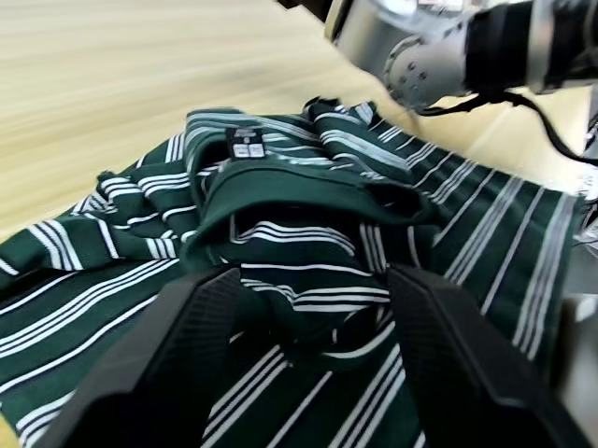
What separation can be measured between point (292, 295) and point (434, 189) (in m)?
0.153

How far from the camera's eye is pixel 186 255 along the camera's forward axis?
0.120 m

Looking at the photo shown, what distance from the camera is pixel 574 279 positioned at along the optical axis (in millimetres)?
163

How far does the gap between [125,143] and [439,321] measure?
0.776ft

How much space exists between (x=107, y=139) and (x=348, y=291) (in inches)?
8.31

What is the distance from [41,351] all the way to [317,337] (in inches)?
3.98

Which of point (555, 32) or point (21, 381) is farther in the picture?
point (555, 32)

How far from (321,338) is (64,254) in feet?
0.364

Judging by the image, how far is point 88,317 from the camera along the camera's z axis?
0.367ft

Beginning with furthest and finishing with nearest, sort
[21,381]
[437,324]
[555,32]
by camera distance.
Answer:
[555,32]
[21,381]
[437,324]

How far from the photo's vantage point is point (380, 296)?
0.374 ft

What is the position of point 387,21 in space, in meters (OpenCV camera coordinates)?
(0.064, -0.171, 0.217)

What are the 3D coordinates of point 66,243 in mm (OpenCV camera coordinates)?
(-97, 0, 116)

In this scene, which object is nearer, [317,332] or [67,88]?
[317,332]

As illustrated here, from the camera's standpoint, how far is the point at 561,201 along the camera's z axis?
0.731 ft

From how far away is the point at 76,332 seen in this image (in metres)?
0.108

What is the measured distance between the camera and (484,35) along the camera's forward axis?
0.190 metres

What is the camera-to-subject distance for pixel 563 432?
41 millimetres

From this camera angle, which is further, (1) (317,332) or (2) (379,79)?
(2) (379,79)

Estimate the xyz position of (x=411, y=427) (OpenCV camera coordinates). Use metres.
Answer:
(0.039, 0.067, 0.102)

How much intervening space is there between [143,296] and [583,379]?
189 millimetres

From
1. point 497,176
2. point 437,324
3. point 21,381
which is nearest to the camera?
point 437,324

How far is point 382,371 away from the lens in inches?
4.52
